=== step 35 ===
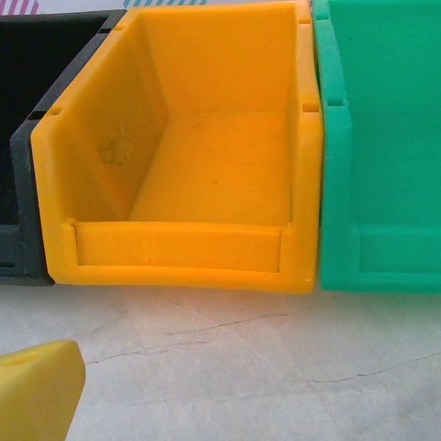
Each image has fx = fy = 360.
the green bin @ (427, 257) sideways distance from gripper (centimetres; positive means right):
6.6
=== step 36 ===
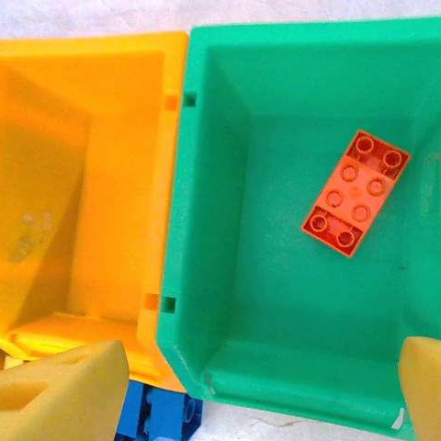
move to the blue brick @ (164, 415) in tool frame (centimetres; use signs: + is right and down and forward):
(-5.3, 11.3, 6.4)
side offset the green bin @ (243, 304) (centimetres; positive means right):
-1.0
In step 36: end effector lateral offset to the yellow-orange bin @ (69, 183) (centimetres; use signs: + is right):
-13.0
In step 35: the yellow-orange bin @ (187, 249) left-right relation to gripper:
left
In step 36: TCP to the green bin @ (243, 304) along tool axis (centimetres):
10.8
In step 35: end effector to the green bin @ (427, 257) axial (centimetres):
5.5
